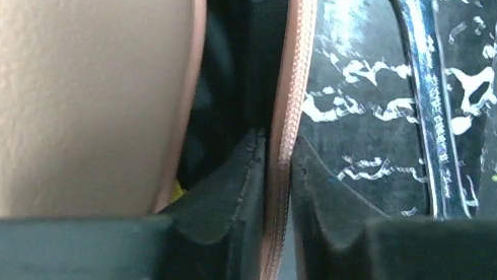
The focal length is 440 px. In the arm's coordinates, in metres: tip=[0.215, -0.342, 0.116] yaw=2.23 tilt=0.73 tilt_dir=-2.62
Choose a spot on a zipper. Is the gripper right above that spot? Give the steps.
Zipper: at (300, 47)
Spot straight below the gripper: (278, 141)
Error right in the image ~ 0.003 m
Error up in the image ~ 0.033 m
Image right, in the arm's axes = (cos(yaw), sin(yaw)) = (cos(2.23), sin(2.23)) = (-0.612, 0.790)
Image up, in the arm's axes = (-sin(yaw), cos(yaw)) = (-0.790, -0.612)
Move = error right * image right + error up * image up = 0.003 * (-0.612, 0.790) + 0.033 * (-0.790, -0.612) = (-0.028, -0.018) m
New position = tip + move = (0.215, -0.342) + (-0.028, -0.018) = (0.187, -0.360) m
Length of the move = sqrt((-0.028)**2 + (-0.018)**2) = 0.033 m
Lined up (within 0.02 m)? 0.033 >= 0.02, so no
